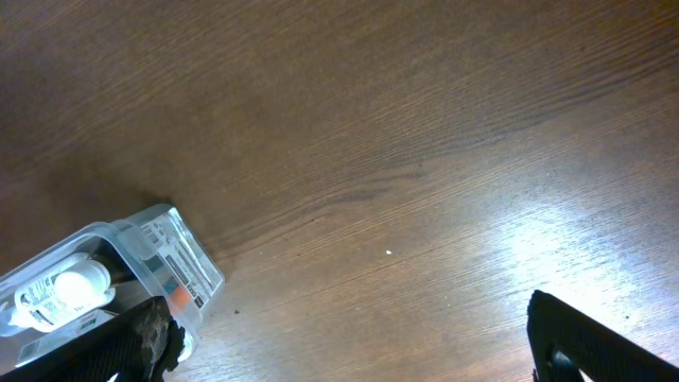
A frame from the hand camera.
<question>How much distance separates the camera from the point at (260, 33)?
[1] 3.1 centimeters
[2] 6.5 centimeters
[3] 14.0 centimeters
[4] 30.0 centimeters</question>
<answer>4</answer>
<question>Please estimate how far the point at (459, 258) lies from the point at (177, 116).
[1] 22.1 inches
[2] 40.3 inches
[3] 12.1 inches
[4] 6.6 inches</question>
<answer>3</answer>
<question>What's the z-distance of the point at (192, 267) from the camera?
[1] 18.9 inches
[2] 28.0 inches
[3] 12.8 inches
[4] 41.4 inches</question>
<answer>3</answer>
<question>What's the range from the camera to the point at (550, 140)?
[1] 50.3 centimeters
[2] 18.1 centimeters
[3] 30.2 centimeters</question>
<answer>3</answer>
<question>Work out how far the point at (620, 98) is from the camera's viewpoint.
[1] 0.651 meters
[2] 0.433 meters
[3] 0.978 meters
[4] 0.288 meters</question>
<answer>4</answer>
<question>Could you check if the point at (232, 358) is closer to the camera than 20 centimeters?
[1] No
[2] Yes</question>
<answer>1</answer>
